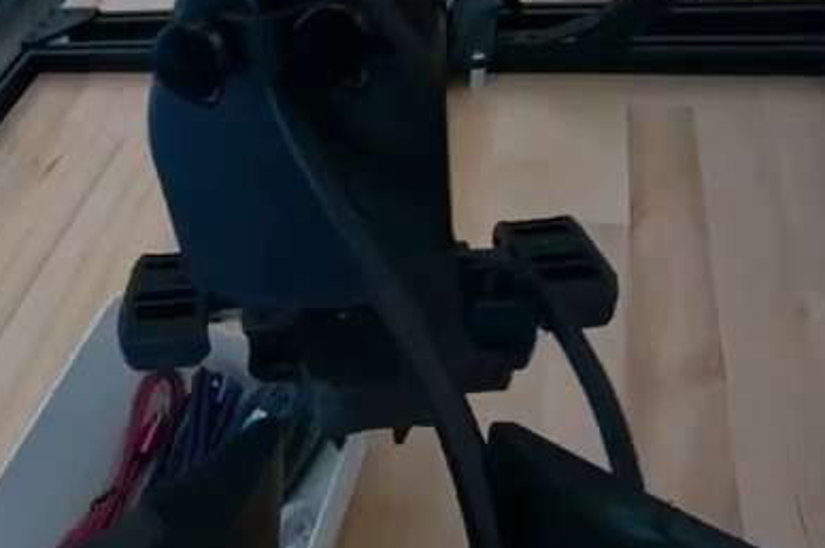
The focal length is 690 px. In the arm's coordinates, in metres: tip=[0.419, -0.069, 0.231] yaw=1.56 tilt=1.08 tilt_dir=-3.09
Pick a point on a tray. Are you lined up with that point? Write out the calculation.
Tray: at (52, 506)
Going straight down, the gripper lands: below the picture
Error right in the picture ≈ -0.164 m
Error up in the picture ≈ 0.098 m
Picture right, in the arm's axes = (cos(yaw), sin(yaw)) = (cos(1.56), sin(1.56)) = (0.011, 1.000)
Picture up, in the arm's axes = (-sin(yaw), cos(yaw)) = (-1.000, 0.011)
Move = error right × picture right + error up × picture up = -0.164 × (0.011, 1.000) + 0.098 × (-1.000, 0.011) = (-0.100, -0.163) m
Target = tip + move = (0.419, -0.069) + (-0.100, -0.163) = (0.319, -0.232) m
Length of the move = √((-0.100)² + (-0.163)²) = 0.191 m
Lined up (within 0.02 m)? 0.191 ≥ 0.02, so no
